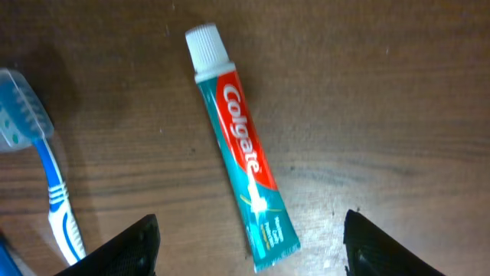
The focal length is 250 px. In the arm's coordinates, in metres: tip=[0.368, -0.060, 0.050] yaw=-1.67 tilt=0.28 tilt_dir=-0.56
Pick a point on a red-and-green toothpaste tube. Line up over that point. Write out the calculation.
Red-and-green toothpaste tube: at (272, 238)
Where the gripper would land: (233, 186)
Error right in the image ≈ 0.025 m
Error up in the image ≈ -0.035 m
Image right, in the arm's axes = (cos(yaw), sin(yaw)) = (cos(-1.67), sin(-1.67)) = (-0.099, -0.995)
Image up, in the arm's axes = (-sin(yaw), cos(yaw)) = (0.995, -0.099)
Move = error right × image right + error up × image up = 0.025 × (-0.099, -0.995) + (-0.035) × (0.995, -0.099) = (-0.037, -0.021) m
New position = tip + move = (0.368, -0.060) + (-0.037, -0.021) = (0.331, -0.081) m
Distance to move = √((-0.037)² + (-0.021)²) = 0.043 m
Already lined up (within 0.02 m)? 0.043 ≥ 0.02, so no
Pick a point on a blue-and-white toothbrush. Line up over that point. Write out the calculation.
Blue-and-white toothbrush: at (26, 126)
Where the gripper would land: (233, 186)
Error right in the image ≈ -0.101 m
Error up in the image ≈ 0.034 m
Image right, in the arm's axes = (cos(yaw), sin(yaw)) = (cos(-1.67), sin(-1.67)) = (-0.099, -0.995)
Image up, in the arm's axes = (-sin(yaw), cos(yaw)) = (0.995, -0.099)
Move = error right × image right + error up × image up = -0.101 × (-0.099, -0.995) + 0.034 × (0.995, -0.099) = (0.044, 0.097) m
New position = tip + move = (0.368, -0.060) + (0.044, 0.097) = (0.412, 0.037) m
Distance to move = √(0.044² + 0.097²) = 0.107 m
Already lined up (within 0.02 m)? 0.107 ≥ 0.02, so no
